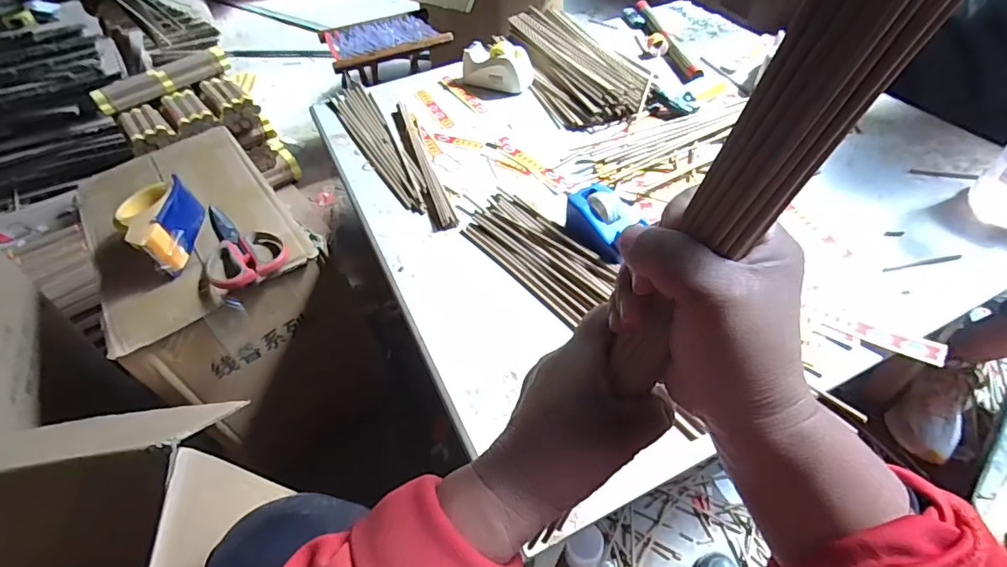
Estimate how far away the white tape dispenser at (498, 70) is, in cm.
85.7
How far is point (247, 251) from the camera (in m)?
0.662
